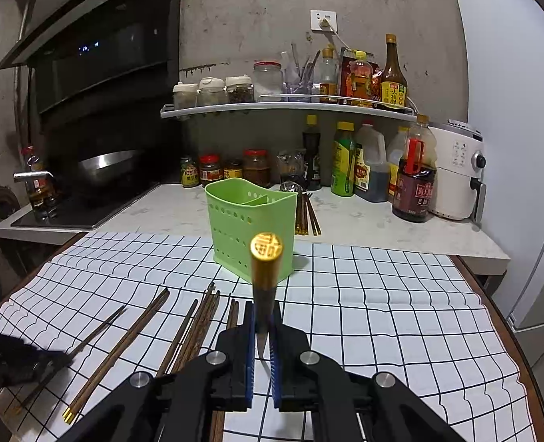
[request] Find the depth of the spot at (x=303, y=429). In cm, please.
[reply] 16.5
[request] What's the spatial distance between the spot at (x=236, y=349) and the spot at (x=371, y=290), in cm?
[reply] 32.2
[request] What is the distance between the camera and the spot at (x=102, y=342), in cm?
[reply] 24.1
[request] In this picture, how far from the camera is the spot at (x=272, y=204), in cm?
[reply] 32.4
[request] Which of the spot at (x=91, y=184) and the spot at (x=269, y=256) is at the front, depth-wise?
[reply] spot at (x=269, y=256)
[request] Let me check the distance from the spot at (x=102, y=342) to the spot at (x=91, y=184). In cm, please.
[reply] 63.9
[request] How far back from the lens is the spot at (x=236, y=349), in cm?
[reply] 8.2
